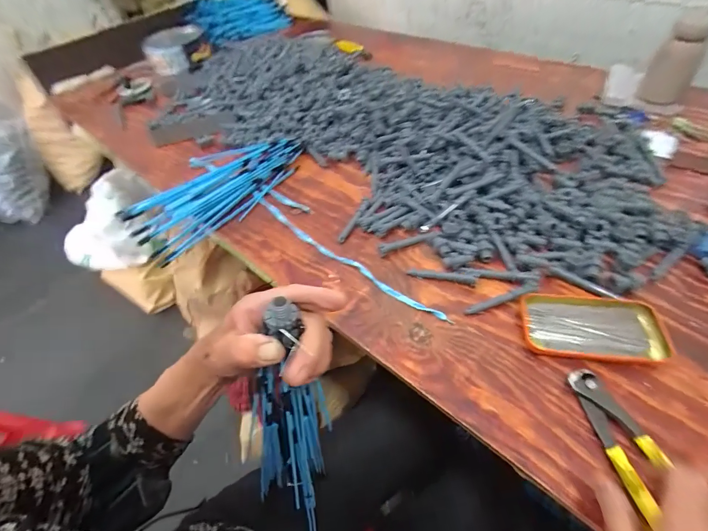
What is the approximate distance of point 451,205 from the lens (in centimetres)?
52.4

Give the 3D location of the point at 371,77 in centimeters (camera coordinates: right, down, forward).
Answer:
(4.1, -43.2, 79.0)

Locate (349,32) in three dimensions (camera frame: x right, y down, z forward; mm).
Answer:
(-17, -812, 1202)

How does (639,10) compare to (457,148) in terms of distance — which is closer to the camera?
(457,148)

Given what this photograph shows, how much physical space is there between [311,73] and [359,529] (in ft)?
2.86

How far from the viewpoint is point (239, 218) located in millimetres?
610

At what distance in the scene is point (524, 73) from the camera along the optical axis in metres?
0.93

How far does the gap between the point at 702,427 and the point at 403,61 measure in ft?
3.40

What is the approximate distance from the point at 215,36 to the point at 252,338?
5.197ft

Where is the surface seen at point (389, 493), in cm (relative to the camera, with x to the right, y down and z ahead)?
(5.1, 32.4, 48.8)

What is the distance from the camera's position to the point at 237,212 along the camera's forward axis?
627mm

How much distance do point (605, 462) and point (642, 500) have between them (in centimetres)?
3.5

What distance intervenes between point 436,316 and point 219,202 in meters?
0.44

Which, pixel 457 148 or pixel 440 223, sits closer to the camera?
pixel 440 223

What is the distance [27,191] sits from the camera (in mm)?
2056

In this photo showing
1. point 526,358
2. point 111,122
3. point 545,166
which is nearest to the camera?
point 526,358

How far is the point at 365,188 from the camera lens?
62.1 cm

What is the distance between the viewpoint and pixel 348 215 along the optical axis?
0.59 meters

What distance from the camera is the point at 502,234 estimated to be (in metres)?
0.50

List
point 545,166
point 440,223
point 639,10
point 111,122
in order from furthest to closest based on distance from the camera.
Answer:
point 639,10 → point 111,122 → point 545,166 → point 440,223

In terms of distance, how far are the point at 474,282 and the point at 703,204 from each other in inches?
16.66

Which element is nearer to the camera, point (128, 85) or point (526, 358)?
point (526, 358)

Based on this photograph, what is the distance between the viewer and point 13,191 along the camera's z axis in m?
2.05
